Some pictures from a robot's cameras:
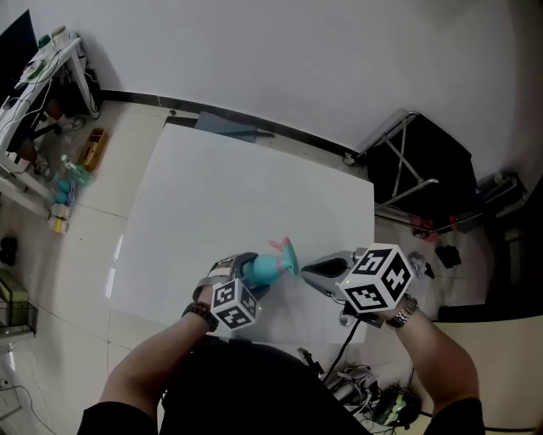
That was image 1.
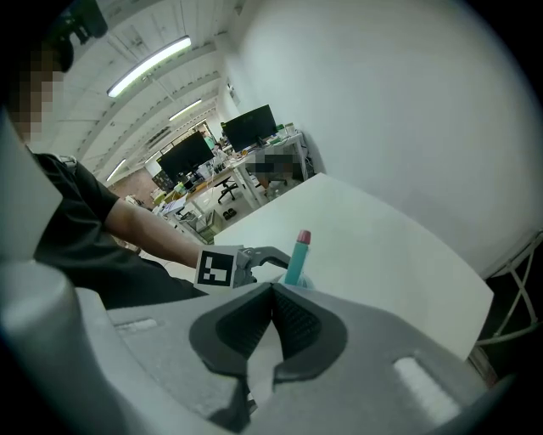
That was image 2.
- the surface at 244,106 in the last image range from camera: 1.962m
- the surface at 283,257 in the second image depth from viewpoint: 0.264m
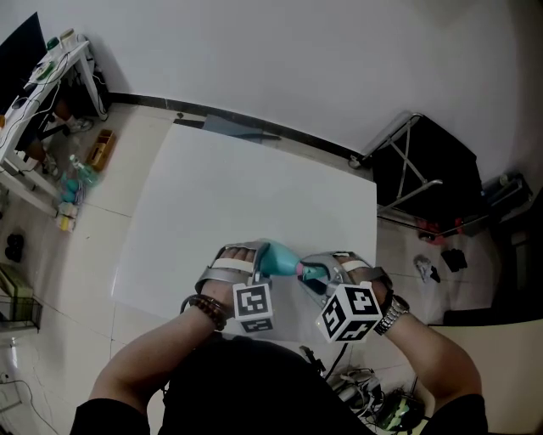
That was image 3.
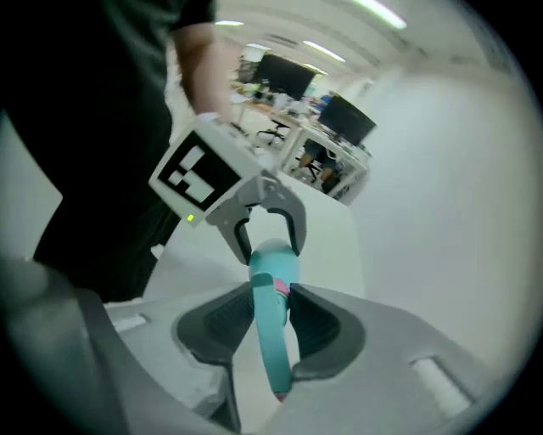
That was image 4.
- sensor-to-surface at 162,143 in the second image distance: 3.844m
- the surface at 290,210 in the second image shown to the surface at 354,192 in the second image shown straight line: 0.274m
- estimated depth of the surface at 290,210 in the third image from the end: 0.513m
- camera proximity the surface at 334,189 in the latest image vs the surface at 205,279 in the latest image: the surface at 205,279 in the latest image
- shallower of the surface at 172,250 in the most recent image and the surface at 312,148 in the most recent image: the surface at 172,250 in the most recent image
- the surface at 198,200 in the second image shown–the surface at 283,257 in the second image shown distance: 3.531m
